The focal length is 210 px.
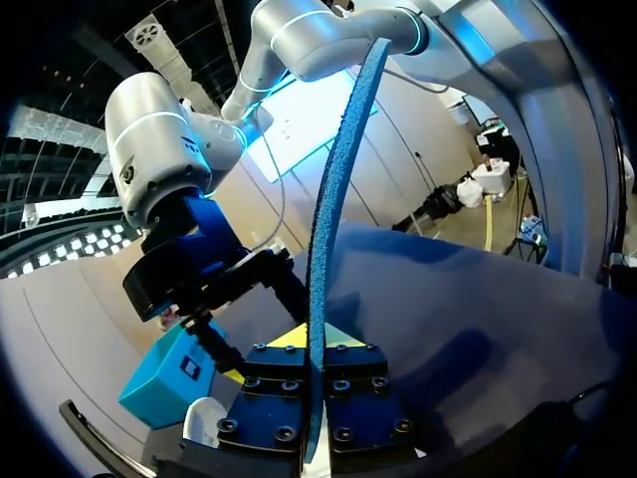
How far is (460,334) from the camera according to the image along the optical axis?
0.198 m

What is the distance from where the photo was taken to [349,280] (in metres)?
0.493

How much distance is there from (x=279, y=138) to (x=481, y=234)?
5.881 ft

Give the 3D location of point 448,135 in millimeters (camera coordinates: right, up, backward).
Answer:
(1598, 1313, -1945)

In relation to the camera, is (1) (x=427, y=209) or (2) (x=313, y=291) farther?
(1) (x=427, y=209)

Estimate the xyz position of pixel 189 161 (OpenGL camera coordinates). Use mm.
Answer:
(-105, 68, -142)

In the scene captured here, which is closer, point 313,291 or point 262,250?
point 313,291

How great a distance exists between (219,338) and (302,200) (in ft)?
6.460

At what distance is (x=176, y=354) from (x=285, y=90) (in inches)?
68.56

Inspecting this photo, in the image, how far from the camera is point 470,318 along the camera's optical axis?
204 millimetres

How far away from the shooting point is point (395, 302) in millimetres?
331

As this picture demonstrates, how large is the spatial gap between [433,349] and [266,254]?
22.7 centimetres

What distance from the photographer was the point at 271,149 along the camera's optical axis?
1543 millimetres

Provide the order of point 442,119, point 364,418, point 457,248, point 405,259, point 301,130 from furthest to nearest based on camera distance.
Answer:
point 442,119
point 301,130
point 405,259
point 457,248
point 364,418

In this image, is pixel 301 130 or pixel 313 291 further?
pixel 301 130

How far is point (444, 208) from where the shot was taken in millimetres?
1888

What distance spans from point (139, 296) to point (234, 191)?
224.2 centimetres

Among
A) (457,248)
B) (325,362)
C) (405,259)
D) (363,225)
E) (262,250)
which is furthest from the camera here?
(363,225)

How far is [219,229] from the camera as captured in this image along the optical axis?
0.520ft

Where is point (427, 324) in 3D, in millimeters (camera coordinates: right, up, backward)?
(153, -111, -248)

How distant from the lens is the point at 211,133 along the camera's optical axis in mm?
225

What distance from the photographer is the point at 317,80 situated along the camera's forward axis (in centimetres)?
25.7

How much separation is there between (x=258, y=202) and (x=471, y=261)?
2.111 m
